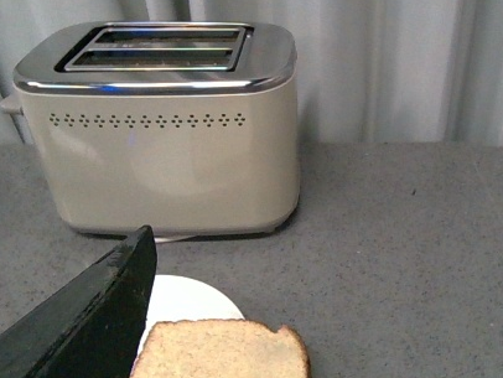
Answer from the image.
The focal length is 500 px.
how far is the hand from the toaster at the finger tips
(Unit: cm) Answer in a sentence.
Distance is 35.1 centimetres.
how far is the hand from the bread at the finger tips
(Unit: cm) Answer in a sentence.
Distance is 31.1 centimetres.
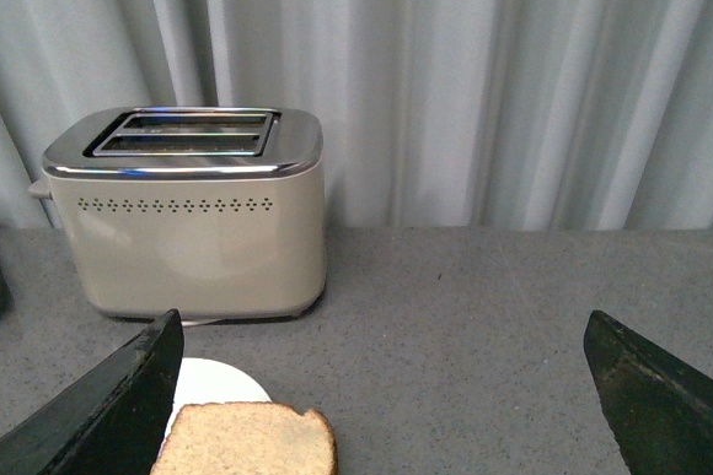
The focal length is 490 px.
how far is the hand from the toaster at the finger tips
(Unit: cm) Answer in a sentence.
Distance is 35.2 centimetres.
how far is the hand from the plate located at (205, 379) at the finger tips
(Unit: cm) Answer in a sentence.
Distance is 37.6 centimetres.
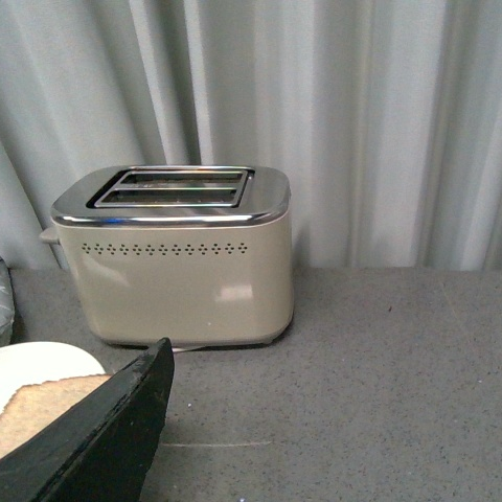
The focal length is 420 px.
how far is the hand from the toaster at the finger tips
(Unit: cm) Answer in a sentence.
Distance is 35.0 centimetres.
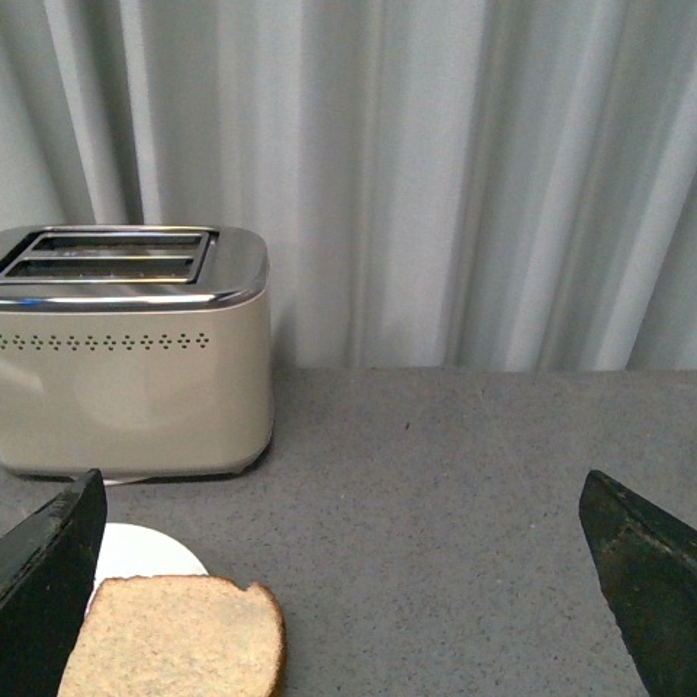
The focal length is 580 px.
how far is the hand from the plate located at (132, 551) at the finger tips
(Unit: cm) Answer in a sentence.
Distance is 37.2 centimetres.
